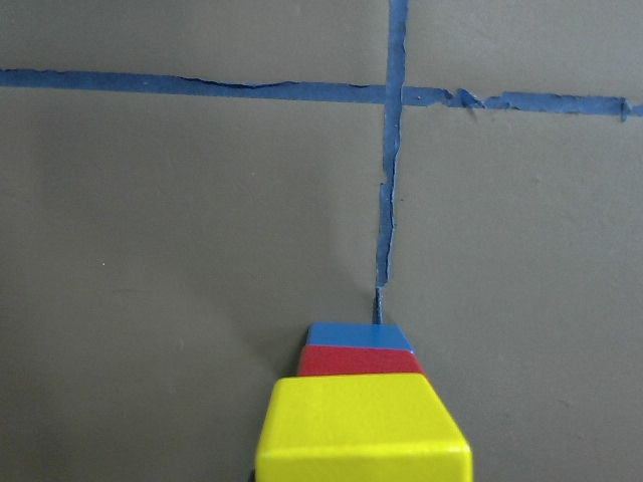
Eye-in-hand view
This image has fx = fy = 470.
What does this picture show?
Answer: It shows yellow, red and blue block-like objects at the bottom of a grey surface marked with strips of blue tape.
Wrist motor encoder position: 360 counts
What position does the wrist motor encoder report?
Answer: 360 counts
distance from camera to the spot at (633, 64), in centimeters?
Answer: Depth: 25.0 centimeters.
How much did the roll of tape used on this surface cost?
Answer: Can't tell from the photo.
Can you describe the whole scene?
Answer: A plain grey surface fills the view, with torn strips of blue tape crossing near the top. At the bottom, a bright yellow block-like object sits in front of a red one and a blue one.
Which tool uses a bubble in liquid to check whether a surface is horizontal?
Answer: A spirit level
